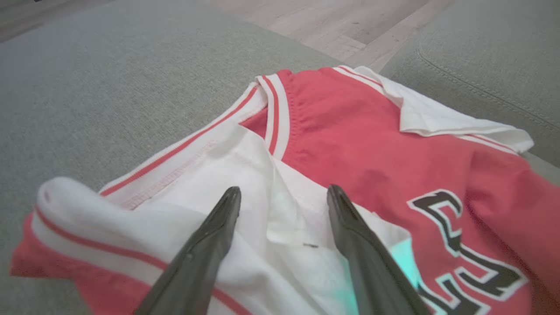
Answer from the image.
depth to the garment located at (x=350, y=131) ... 5.8 inches
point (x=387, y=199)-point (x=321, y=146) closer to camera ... point (x=387, y=199)
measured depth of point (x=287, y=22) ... 40.9 inches
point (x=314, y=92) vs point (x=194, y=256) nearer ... point (x=194, y=256)
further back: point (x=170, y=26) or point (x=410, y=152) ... point (x=170, y=26)
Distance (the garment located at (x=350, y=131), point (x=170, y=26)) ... 10.3 inches
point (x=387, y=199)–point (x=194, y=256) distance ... 3.8 inches
